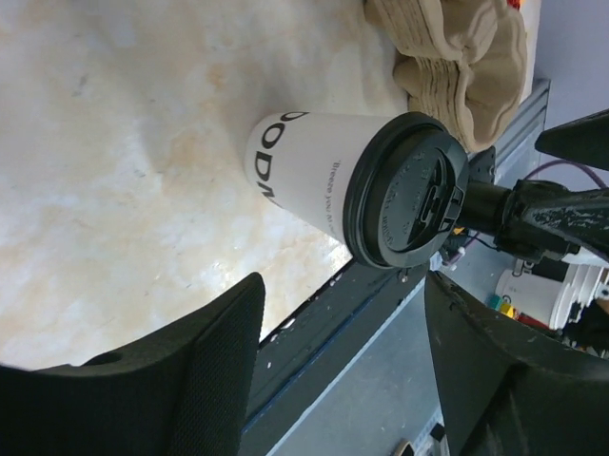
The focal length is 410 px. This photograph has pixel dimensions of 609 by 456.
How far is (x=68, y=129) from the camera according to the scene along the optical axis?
0.207 meters

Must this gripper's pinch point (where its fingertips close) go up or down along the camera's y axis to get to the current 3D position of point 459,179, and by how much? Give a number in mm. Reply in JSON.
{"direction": "up", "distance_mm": 48}

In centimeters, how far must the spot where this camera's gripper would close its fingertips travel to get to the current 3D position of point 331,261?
23.7

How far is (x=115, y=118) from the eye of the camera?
22.0cm

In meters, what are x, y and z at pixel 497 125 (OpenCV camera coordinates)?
(0.178, -0.095, 0.364)

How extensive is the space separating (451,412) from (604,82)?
701 millimetres

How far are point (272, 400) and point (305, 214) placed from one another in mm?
220

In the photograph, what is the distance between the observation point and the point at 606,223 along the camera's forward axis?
0.560 ft

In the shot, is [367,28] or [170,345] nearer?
[170,345]

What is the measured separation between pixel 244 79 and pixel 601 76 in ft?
2.003

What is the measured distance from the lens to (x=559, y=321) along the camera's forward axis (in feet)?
2.259

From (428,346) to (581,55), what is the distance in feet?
1.669

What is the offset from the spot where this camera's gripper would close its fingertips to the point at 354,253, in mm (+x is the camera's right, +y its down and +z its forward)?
(12, -6, 68)

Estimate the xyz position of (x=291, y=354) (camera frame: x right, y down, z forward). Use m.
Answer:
(-0.011, 0.118, 0.384)

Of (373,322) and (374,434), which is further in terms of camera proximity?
(374,434)

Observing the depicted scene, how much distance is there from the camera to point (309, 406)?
424 millimetres

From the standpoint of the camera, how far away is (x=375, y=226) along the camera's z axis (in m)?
0.201

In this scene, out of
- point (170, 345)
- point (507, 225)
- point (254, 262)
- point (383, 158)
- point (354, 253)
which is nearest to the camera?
point (170, 345)

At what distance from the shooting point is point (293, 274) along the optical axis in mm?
353

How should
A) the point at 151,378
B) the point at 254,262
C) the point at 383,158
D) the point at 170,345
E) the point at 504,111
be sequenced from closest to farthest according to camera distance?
the point at 151,378
the point at 170,345
the point at 383,158
the point at 254,262
the point at 504,111

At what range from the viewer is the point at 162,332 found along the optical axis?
0.308 ft

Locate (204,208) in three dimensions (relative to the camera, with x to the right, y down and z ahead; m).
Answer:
(-0.064, -0.013, 0.272)

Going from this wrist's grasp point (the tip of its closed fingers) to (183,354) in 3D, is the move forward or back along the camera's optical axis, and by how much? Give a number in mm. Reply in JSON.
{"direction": "back", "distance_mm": 70}

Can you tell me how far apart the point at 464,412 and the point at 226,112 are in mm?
221

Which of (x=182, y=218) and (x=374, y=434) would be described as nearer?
(x=182, y=218)

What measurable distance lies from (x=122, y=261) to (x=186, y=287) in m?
0.049

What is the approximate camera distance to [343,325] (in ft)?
1.401
